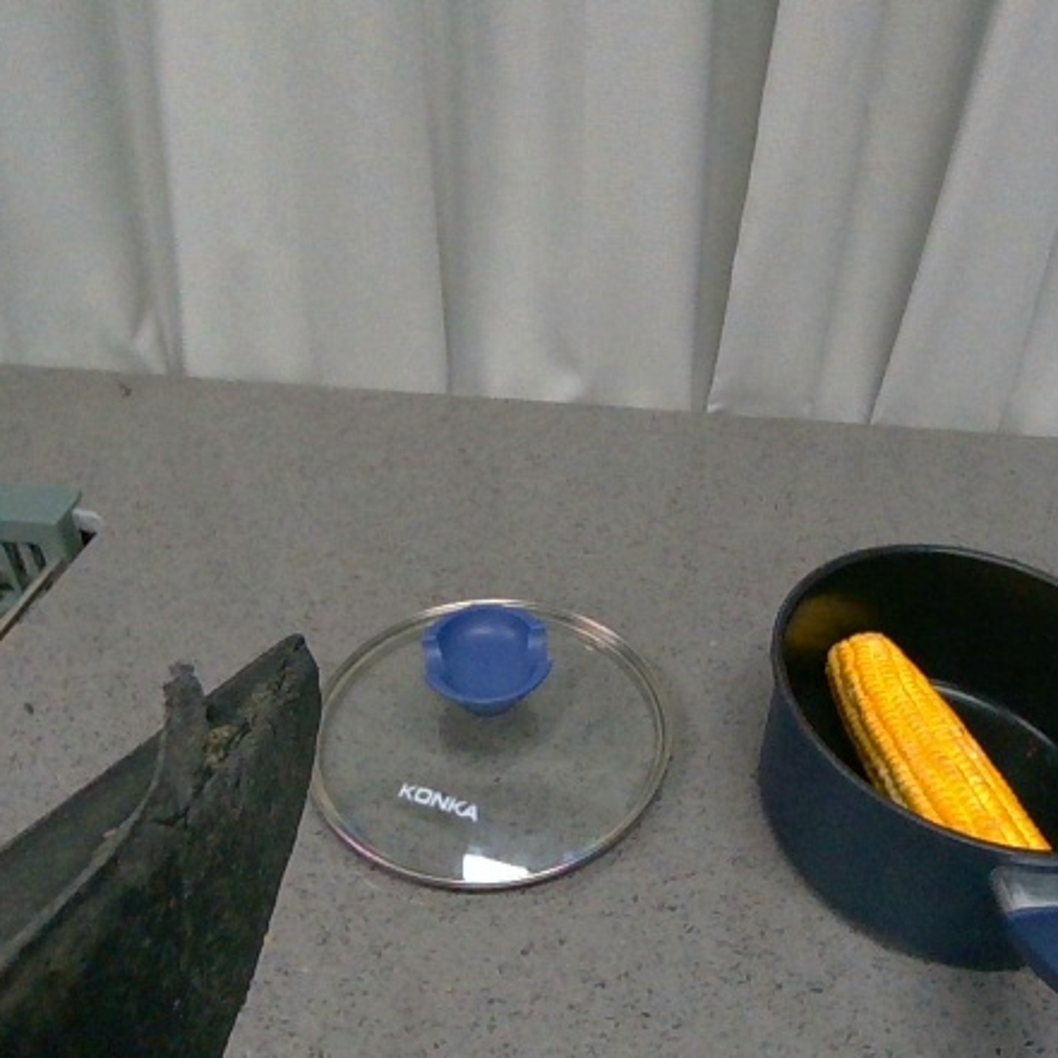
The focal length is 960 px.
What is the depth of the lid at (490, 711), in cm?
41.7
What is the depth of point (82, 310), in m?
0.699
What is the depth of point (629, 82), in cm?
59.2
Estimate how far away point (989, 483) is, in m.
0.671
